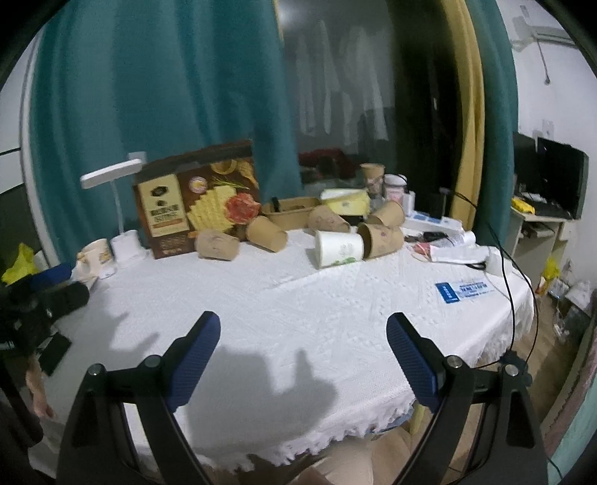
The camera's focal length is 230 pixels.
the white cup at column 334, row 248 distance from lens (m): 0.418
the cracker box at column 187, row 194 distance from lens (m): 0.506
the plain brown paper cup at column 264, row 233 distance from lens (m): 0.522
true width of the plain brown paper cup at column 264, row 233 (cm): 6.3
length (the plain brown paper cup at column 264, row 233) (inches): 4.0
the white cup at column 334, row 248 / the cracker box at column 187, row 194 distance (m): 0.379
